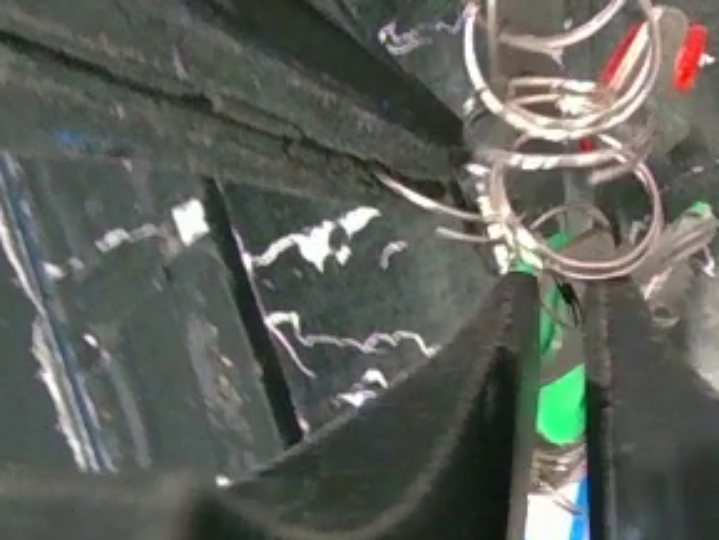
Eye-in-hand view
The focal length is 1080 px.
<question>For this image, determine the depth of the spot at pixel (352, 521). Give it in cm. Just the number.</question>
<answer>6.6</answer>
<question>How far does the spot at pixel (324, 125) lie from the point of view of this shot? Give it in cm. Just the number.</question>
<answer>13.8</answer>
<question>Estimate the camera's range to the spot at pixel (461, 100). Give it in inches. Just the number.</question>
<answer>10.4</answer>
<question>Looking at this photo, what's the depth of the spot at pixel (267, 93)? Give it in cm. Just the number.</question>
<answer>13.4</answer>
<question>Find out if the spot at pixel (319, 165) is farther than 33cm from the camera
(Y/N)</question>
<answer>N</answer>
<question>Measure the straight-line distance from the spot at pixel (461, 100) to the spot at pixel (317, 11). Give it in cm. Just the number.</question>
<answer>11.7</answer>
